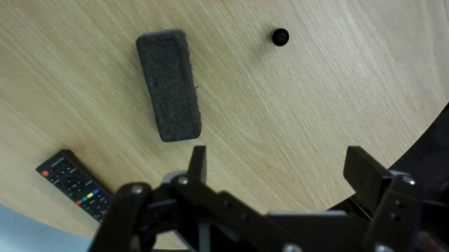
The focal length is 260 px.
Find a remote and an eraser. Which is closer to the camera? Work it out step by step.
Remote: at (75, 187), depth ≈ 35.0 cm
Eraser: at (169, 88), depth ≈ 29.0 cm
Comparison: 29.0 < 35.0
Closer: eraser
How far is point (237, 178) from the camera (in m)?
0.381
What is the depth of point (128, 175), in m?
0.378
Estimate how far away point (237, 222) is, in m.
0.083
